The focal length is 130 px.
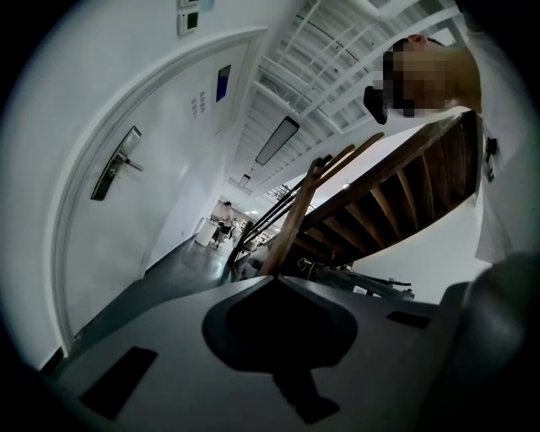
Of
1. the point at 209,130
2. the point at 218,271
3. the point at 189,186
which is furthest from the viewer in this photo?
the point at 218,271

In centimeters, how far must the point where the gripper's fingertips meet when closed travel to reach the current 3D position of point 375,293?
75.9

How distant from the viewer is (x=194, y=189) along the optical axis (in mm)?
1547

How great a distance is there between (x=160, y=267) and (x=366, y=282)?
2.167 metres

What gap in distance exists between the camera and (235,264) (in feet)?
9.322

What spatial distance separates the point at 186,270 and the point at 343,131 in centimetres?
278.9

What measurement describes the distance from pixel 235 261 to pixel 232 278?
2.392 ft

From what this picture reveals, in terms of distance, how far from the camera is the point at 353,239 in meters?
1.472

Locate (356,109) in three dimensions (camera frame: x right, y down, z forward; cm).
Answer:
(87.2, -110.0, 94.2)

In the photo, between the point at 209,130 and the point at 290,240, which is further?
the point at 290,240

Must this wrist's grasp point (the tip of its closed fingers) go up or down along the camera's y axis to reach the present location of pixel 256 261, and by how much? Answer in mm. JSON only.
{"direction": "down", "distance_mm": 568}

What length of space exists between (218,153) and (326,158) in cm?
148.7

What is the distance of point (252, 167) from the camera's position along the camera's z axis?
320.0cm

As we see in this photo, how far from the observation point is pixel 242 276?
5.375 feet

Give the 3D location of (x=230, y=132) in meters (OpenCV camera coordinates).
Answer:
(-0.574, -1.154, 1.552)

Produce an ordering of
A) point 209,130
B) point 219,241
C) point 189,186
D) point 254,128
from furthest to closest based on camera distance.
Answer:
point 219,241, point 254,128, point 189,186, point 209,130

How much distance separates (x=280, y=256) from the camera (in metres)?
1.364

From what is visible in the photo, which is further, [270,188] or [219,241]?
[219,241]

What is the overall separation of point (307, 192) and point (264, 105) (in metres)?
1.323

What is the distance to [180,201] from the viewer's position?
4.146ft

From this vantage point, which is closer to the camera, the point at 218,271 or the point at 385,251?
the point at 385,251

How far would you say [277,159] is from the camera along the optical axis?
246.4 centimetres

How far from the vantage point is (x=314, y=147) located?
1.719 metres

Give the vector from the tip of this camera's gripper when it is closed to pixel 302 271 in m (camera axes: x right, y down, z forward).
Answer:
(0.406, 0.706, 1.520)

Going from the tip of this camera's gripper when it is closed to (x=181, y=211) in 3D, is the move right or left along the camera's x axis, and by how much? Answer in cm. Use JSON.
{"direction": "left", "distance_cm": 120.6}

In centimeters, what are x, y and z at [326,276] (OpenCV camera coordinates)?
(36.8, 40.8, 76.9)

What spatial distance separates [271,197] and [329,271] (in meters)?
4.661
